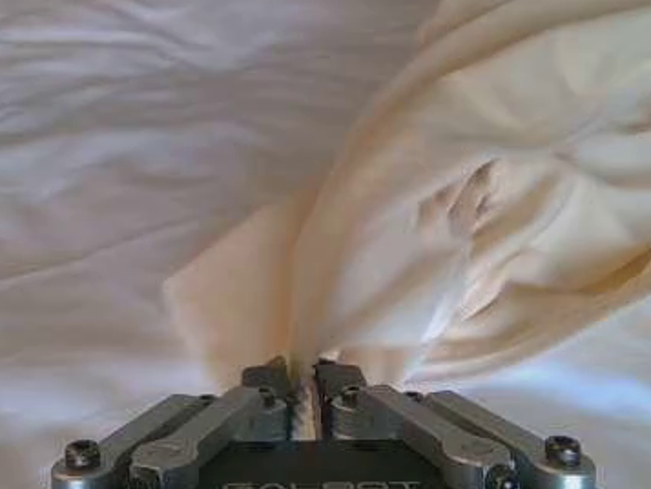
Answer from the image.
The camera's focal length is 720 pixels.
the surface at (163, 53) vs the surface at (239, 170), which is further away
the surface at (163, 53)

I'm wondering how far the surface at (170, 194) is from the surface at (70, 362).
0.12 m

In the actual world, the surface at (28, 270) is how far from the surface at (119, 203)?
0.06 m

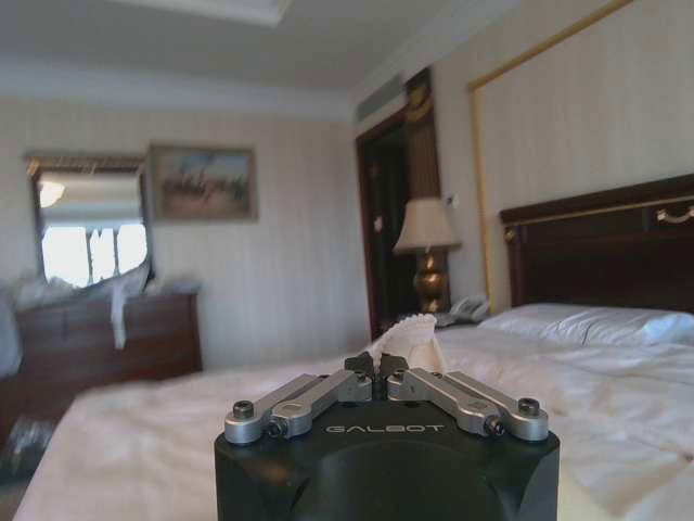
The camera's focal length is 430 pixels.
the surface at (170, 408) vs the surface at (490, 30), which is further away
the surface at (490, 30)

I'm wondering how far the surface at (170, 408) is from the surface at (471, 118).
2.30 m

In the actual world, the surface at (326, 161) is how far from the surface at (364, 223)?
0.66 m

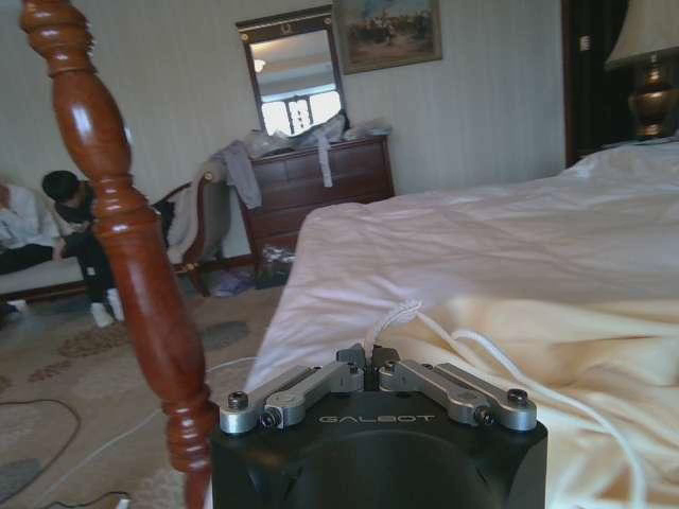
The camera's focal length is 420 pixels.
the surface at (9, 228) vs the surface at (645, 49), which is further away
the surface at (9, 228)

I'm wondering how far the surface at (9, 228) is from the surface at (51, 176).
0.93 m

In the actual world, the surface at (144, 126) is how far from the surface at (650, 91)?
3.46 m

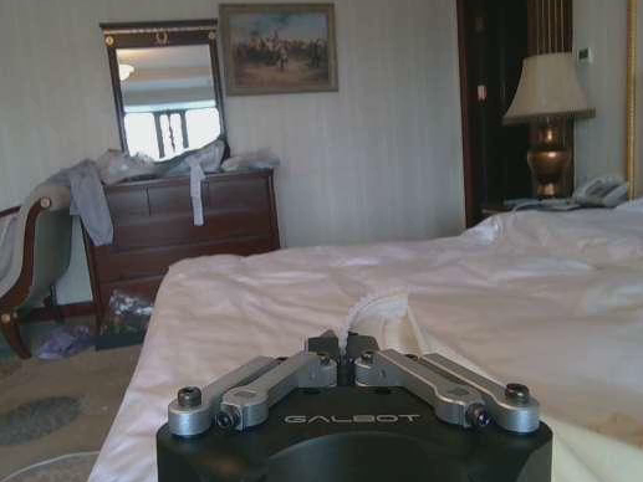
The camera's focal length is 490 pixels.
the surface at (348, 281) vs the surface at (204, 55), which is further away
the surface at (204, 55)

I'm wondering how far the surface at (495, 159) is from the surface at (633, 103).
1.41 m

In the actual world, the surface at (305, 154) is how far from the surface at (348, 281)?
2.45 m

